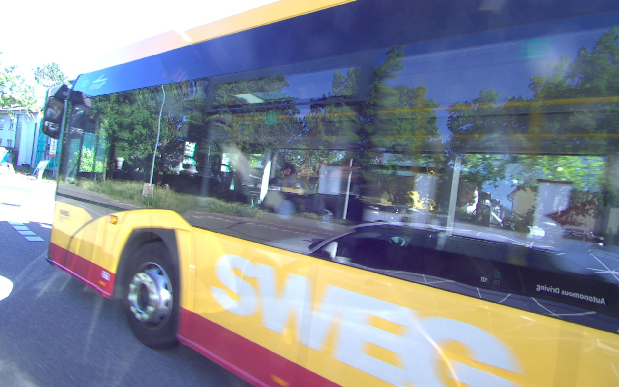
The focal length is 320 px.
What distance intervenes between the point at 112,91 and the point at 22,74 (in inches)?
903

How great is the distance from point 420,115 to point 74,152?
4.23 m

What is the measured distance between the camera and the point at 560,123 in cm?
287

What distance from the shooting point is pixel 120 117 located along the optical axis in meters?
3.42

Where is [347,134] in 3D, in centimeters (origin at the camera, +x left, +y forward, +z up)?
(-48, 412, 84)

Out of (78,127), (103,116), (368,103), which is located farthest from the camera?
(78,127)

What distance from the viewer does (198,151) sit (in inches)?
98.5

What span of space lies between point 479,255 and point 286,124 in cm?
302

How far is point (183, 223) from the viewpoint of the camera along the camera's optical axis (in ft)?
8.64

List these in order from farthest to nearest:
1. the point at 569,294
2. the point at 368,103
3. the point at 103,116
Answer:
the point at 103,116 → the point at 569,294 → the point at 368,103

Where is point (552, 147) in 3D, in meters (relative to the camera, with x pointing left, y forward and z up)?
(-2.46, 3.24, 0.54)

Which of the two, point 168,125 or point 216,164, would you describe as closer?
point 216,164

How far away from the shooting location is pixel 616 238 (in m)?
2.85

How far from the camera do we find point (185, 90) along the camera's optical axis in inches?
113

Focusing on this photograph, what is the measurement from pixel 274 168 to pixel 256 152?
0.57 meters

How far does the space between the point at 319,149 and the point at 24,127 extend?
47365mm

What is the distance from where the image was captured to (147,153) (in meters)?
3.61

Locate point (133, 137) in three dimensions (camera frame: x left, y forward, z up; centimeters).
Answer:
(197, 354, 69)

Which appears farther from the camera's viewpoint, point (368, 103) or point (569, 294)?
point (569, 294)

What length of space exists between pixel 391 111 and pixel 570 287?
8.15 ft

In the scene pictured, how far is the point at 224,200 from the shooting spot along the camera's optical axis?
2.84m

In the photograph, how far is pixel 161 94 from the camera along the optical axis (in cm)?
296

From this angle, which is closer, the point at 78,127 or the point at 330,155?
the point at 330,155
